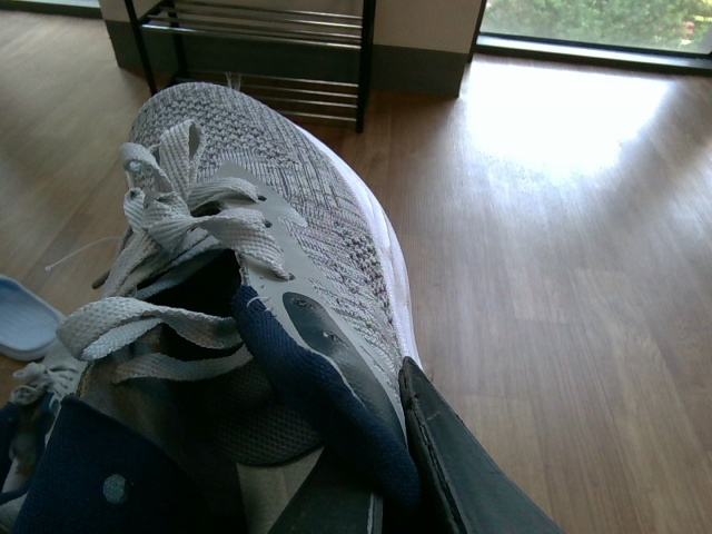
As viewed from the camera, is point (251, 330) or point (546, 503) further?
point (546, 503)

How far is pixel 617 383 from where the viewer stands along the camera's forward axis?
649 mm

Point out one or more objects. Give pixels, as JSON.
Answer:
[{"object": "rack", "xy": [267, 56]}]

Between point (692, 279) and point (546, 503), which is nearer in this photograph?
point (546, 503)

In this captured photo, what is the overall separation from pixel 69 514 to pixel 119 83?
134.7cm

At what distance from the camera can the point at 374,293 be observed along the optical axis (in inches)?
4.57

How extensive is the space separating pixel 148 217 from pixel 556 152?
117.2 centimetres

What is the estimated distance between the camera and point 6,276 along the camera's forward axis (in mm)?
667

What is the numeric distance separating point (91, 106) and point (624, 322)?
4.115 feet

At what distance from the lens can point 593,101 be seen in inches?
52.89

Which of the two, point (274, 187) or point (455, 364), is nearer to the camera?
point (274, 187)

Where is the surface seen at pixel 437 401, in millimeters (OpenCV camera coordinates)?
(14, 23, 77)

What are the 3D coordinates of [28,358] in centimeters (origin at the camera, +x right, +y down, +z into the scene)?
(-44.9, 11.9, 60.1)

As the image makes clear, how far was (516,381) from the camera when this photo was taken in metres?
0.637

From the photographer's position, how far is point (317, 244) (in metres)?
0.121

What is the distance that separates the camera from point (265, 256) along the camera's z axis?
99 mm

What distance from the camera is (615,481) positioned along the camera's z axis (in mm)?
552

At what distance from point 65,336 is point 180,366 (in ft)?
0.088
